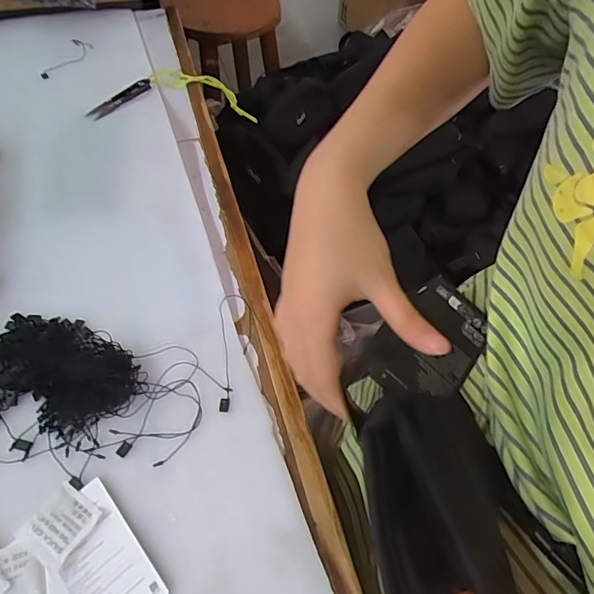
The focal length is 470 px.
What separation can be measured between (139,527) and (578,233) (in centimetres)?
30.1

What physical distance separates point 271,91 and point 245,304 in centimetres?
61.3

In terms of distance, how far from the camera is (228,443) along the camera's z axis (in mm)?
338

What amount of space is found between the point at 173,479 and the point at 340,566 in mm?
123

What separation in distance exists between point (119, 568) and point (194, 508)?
54mm

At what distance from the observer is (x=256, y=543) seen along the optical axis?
30.1 centimetres

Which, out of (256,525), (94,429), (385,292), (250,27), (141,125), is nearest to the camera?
(385,292)

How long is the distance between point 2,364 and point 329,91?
634 millimetres

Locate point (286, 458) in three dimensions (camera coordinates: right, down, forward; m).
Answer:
(-0.007, 0.116, 0.339)

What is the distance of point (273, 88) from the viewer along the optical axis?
0.895 meters

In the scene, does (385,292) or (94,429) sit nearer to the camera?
(385,292)

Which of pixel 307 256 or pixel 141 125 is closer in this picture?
pixel 307 256

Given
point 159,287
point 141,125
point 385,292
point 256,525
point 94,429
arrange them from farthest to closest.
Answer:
point 141,125
point 159,287
point 94,429
point 256,525
point 385,292

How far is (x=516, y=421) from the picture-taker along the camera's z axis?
0.243m

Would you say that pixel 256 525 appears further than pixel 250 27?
No

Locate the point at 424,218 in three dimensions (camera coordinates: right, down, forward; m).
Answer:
(0.205, -0.127, 0.763)

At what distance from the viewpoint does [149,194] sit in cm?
48.4

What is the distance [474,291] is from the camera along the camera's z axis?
0.354 meters

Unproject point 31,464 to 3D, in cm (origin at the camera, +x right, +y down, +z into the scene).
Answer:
(-18.3, 11.5, 32.6)

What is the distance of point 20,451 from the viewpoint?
331 mm

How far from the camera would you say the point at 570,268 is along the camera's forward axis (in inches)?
8.30

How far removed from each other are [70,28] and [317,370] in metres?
0.624

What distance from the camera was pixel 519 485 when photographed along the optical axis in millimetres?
243
